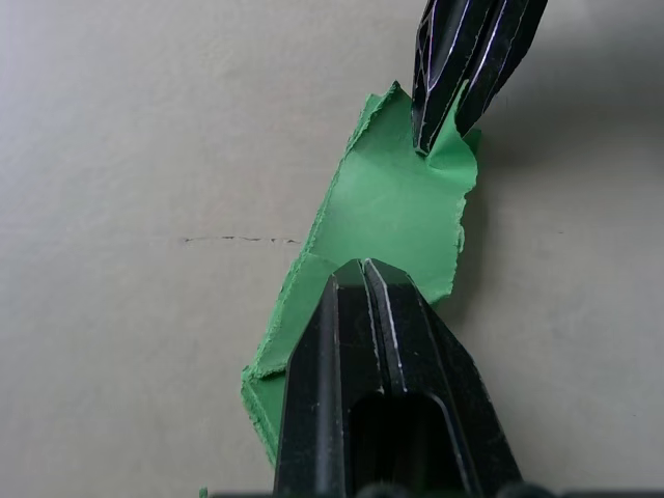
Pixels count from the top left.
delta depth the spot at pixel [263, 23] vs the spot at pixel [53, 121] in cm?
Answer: 3.9 cm
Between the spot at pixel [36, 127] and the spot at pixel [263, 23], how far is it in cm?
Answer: 9.9 cm
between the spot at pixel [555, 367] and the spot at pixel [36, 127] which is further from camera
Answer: the spot at pixel [36, 127]
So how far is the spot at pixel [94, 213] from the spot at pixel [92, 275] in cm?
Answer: 2.1 cm
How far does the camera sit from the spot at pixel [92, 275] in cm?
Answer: 10.8 cm
